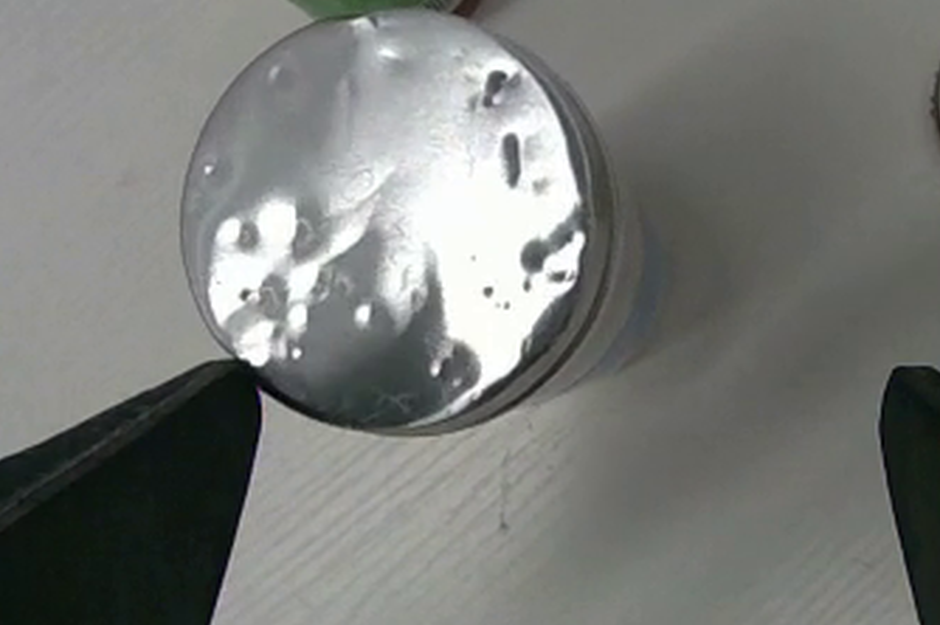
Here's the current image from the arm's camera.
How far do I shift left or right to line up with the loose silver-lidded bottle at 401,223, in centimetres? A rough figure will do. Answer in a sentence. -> Centering the tool tip on the loose silver-lidded bottle at 401,223 calls for a sideways translation of 2 centimetres to the left.
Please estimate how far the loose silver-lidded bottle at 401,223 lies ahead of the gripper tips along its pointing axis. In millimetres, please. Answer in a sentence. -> Moving straight along its axis, the tool tip reaches the level of the loose silver-lidded bottle at 401,223 after 13 millimetres.
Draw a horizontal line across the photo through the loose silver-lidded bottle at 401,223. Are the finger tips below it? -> Yes.
